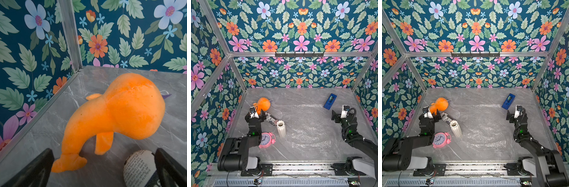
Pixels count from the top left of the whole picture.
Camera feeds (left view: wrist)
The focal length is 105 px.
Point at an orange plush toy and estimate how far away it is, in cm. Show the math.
Position in the image: (116, 111)
Opposite edges: (62, 138), (160, 94)
Size in the image = sqrt((160 - 62)^2 + (138 - 94)^2) = 107 px
Physical size: about 18.5 cm
Depth = focal length * physical size / size in the image = 105 * 18.5 / 107 = 18.2 cm
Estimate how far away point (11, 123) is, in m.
0.272
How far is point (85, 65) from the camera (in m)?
0.521
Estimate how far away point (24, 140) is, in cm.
22.0
